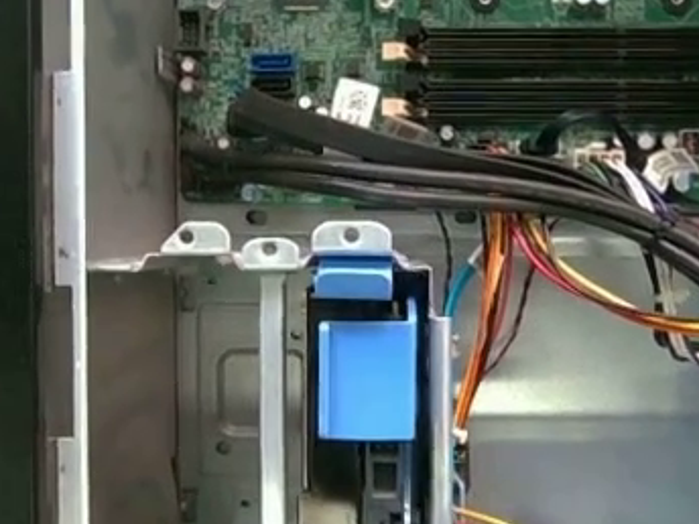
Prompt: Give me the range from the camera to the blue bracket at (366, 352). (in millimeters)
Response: about 177 mm

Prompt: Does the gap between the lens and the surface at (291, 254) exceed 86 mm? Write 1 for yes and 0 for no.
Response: 1

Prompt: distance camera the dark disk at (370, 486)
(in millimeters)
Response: about 183 mm

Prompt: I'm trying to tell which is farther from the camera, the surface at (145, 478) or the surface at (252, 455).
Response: the surface at (252, 455)

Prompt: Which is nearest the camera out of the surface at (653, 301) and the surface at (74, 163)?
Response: the surface at (74, 163)

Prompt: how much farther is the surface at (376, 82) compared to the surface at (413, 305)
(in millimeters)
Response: about 130 mm

